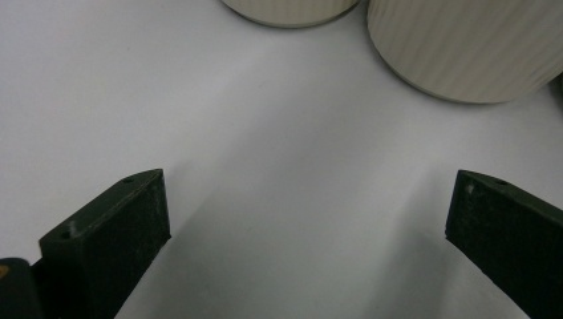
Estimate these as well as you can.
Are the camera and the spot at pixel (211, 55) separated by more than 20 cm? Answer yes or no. no
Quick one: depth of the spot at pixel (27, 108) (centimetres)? Estimated at 12.4 cm.
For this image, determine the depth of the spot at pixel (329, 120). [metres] 0.122 m.
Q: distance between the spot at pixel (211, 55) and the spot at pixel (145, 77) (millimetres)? I get 32 mm.
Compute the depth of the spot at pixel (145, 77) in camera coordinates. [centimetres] Somewhere near 13.1 cm.
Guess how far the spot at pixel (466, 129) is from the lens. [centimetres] The camera is 12.0 cm from the spot at pixel (466, 129).
